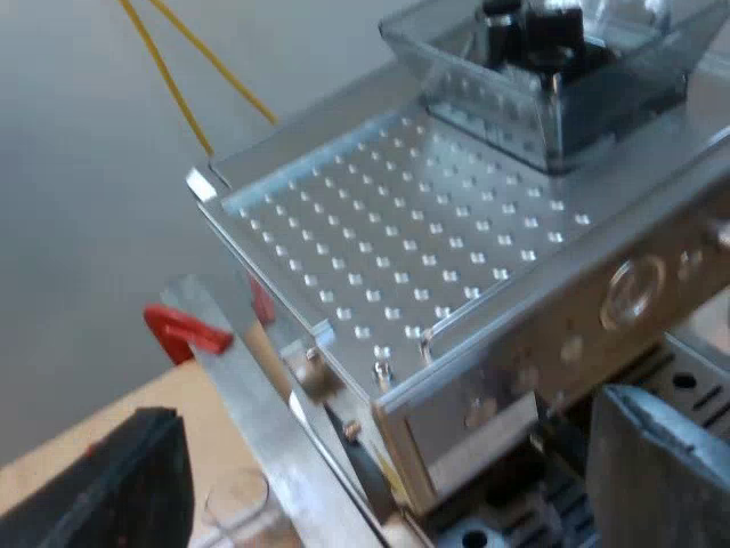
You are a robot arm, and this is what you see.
Prompt: Verify: the espresso machine at (548, 331) has smaller depth from the camera than the slanted metal strip at (245, 394). Write 1 for yes and 0 for no.
Response: 1

Prompt: Given the surface at (694, 140) and the surface at (601, 491), return the one farther from the camera.
Response: The surface at (694, 140)

Prompt: checking depth order, the surface at (238, 232) or the surface at (586, 232) nearer the camera?
Response: The surface at (586, 232)

Prompt: How far into the scene is the surface at (230, 46), counting from the camera?
Response: 108.0 cm

Prompt: How far apart are the espresso machine at (548, 331) and the slanted metal strip at (245, 394) in real space, point to point?
Response: 42.3 cm

Prompt: From where this photo was taken, how far away is the surface at (33, 262)?
Response: 111.9 cm

Prompt: How far away from the viewer does the surface at (457, 120) sit?
Response: 42.1 cm

Prompt: Can you estimate how far the surface at (33, 262) is from the surface at (586, 232)?
Response: 101.7 cm

